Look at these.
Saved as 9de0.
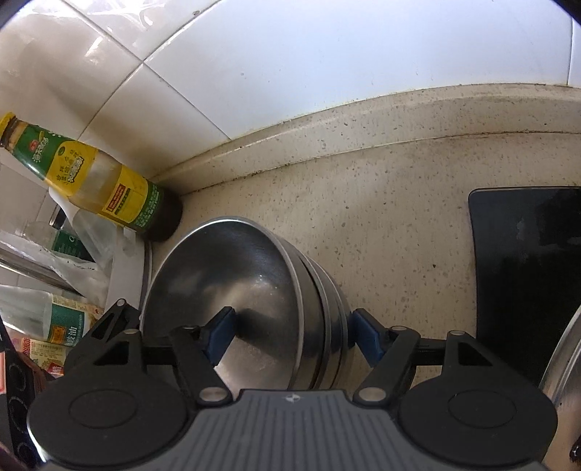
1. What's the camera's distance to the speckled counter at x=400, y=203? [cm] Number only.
19.3
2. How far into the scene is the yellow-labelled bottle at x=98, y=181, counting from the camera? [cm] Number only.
22.3
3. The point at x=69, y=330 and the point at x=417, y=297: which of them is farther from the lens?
point at x=69, y=330
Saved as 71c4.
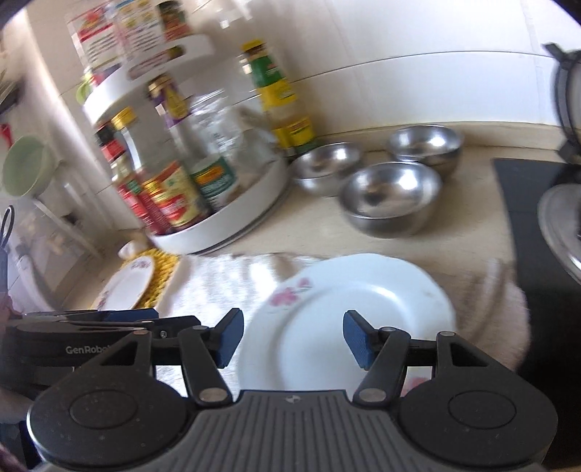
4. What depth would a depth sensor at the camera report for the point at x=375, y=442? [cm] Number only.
4.1
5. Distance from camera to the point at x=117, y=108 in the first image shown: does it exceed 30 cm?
Nope
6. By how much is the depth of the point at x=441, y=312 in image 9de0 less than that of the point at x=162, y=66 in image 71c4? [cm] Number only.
11.3
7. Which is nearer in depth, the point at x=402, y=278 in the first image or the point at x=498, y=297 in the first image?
point at x=498, y=297 in the first image
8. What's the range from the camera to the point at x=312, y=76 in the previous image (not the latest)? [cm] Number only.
16.9
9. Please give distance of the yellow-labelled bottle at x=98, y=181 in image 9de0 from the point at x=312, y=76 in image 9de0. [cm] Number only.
22.9
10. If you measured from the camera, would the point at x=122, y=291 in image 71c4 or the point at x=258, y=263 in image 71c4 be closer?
point at x=258, y=263 in image 71c4
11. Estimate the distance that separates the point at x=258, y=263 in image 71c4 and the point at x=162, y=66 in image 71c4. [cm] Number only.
30.3
